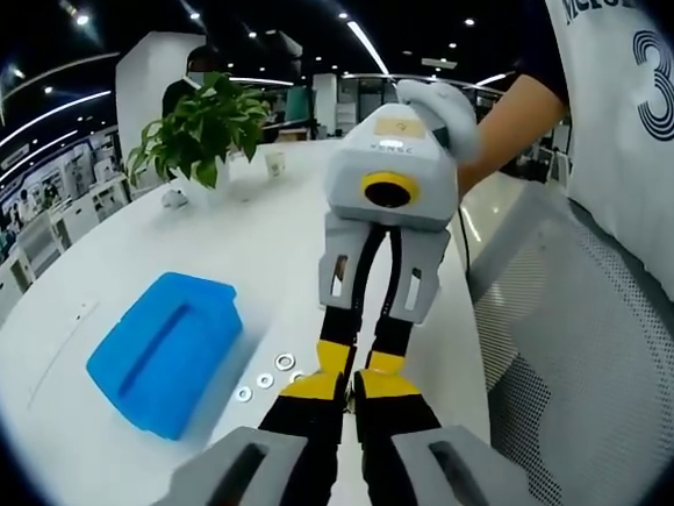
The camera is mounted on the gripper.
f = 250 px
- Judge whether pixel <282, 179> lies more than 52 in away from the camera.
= no
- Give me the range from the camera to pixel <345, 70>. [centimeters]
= 463
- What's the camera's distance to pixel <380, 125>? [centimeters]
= 10
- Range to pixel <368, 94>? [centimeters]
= 493
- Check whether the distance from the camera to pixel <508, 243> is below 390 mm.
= yes
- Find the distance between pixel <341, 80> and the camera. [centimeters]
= 485
